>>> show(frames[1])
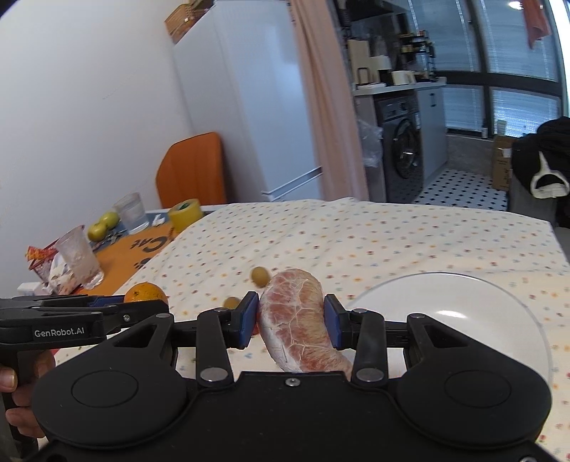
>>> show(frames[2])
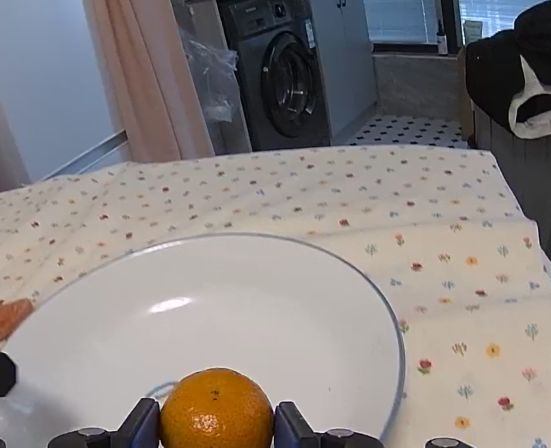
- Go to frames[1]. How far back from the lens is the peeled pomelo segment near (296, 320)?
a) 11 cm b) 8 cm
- a
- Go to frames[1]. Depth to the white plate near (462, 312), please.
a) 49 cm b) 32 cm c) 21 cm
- c
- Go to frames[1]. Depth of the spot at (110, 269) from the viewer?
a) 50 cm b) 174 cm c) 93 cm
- a
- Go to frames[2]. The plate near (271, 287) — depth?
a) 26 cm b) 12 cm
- a
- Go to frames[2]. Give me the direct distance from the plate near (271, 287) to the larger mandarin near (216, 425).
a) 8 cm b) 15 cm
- b
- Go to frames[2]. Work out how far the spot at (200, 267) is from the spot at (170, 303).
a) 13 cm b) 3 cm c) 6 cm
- b
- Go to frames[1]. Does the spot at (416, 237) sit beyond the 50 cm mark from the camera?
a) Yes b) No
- b
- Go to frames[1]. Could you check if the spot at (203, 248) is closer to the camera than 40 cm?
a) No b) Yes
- a
